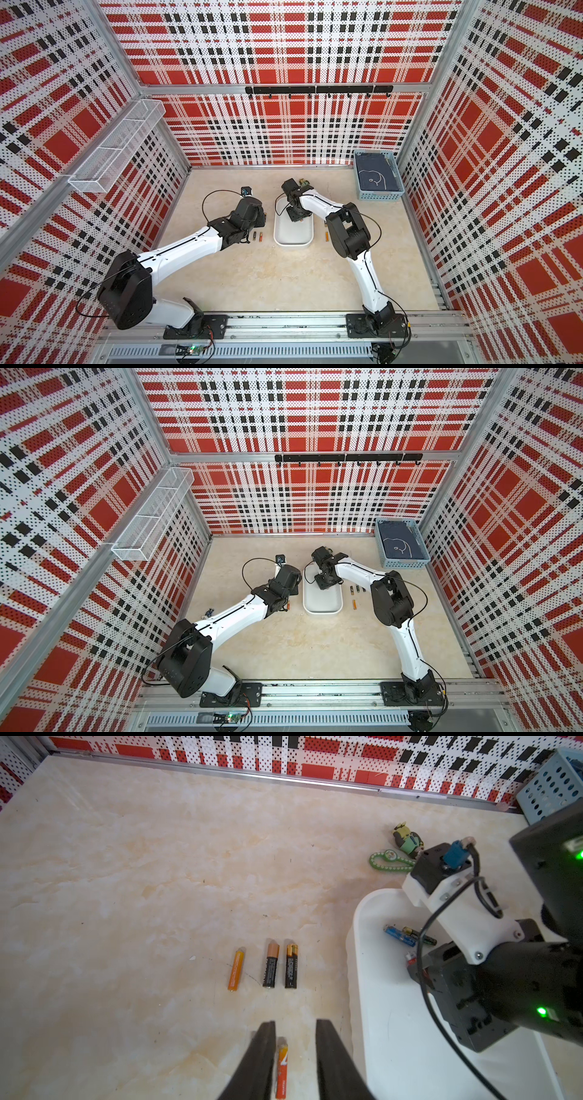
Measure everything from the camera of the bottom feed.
[request] Moving forward 2.9 cm along where it's aimed, does the hand stay short of the orange battery at 281,1067? Answer in JSON.
[reply] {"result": true}
[request] how much to nudge the hand left or right for the orange battery at 281,1067
(in cm) Answer in JSON. Count right as positive.
[reply] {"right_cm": -1.3}
[request] What's the vertical misalignment between the gripper heading and the orange battery at 281,1067, seen in the wrist cam? (in cm) Answer in JSON. Use signs: + is down.
[reply] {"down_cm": 13.2}
